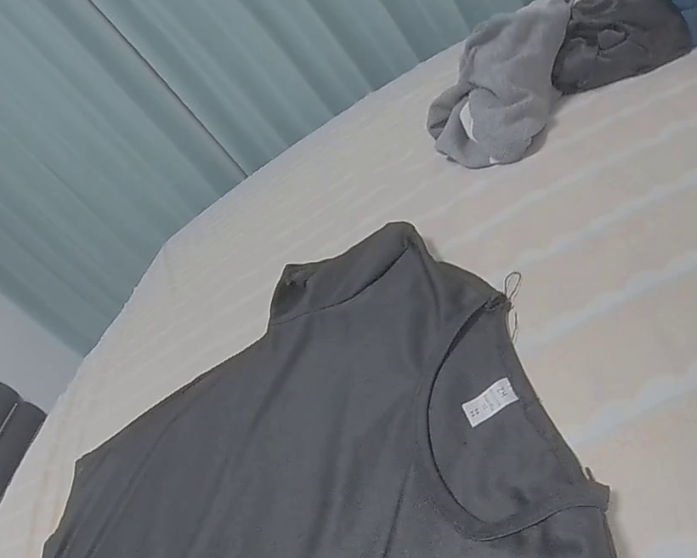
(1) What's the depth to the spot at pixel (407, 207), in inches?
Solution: Around 20.5 inches.
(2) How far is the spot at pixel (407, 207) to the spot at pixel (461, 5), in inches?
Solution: Around 49.8 inches.
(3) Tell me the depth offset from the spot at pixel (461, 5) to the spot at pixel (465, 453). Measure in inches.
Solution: Around -46.6 inches.
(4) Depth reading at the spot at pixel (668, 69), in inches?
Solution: Around 17.3 inches.
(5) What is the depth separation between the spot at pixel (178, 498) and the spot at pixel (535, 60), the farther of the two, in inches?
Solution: Around 4.7 inches.
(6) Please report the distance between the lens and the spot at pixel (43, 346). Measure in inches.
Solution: Around 88.0 inches.
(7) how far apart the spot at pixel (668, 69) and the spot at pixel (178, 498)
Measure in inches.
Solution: Around 27.3 inches.
